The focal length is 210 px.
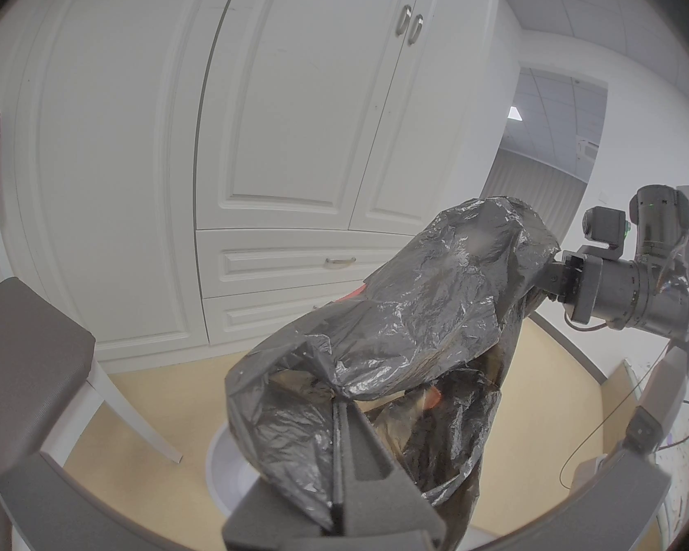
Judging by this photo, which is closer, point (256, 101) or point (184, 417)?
point (256, 101)

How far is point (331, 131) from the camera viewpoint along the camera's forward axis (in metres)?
0.427

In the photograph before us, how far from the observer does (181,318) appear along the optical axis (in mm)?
461

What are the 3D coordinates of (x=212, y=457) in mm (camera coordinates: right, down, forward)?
(-197, 274, 216)

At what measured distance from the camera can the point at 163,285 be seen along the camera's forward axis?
0.392m

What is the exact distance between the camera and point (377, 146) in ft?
1.669

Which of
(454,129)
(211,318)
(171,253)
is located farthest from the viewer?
(454,129)

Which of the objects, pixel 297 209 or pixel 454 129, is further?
pixel 454 129

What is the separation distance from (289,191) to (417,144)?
41.8 cm

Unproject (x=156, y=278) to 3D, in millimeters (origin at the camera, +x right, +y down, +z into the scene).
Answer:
(-424, 1, 374)

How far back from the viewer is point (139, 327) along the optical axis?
395 mm

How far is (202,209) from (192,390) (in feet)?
1.688

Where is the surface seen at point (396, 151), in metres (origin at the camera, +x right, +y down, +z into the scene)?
(0.150, -0.352, 0.550)

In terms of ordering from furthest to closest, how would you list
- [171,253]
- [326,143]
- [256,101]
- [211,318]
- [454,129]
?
1. [454,129]
2. [211,318]
3. [326,143]
4. [171,253]
5. [256,101]

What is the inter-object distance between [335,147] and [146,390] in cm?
84.8

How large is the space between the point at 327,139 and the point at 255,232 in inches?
10.65

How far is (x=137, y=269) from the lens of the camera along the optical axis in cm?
33.8

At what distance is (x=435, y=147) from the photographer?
2.013ft

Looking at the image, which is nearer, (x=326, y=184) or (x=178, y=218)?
(x=178, y=218)

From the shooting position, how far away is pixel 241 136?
1.108 feet

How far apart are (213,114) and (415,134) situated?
0.525 m

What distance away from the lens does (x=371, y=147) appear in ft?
1.648

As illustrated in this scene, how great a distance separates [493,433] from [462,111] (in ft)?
3.919
